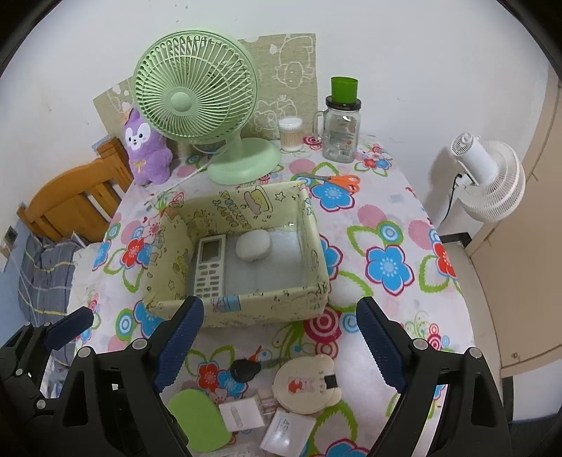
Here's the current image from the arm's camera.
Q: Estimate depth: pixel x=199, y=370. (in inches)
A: 9.3in.
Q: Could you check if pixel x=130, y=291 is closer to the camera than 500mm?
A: Yes.
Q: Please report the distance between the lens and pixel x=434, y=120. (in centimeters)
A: 46.6cm.
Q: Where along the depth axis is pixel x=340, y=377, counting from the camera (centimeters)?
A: 21.8cm.
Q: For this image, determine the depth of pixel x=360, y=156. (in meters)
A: 0.460m.
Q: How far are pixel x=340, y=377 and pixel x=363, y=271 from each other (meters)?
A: 0.151m.
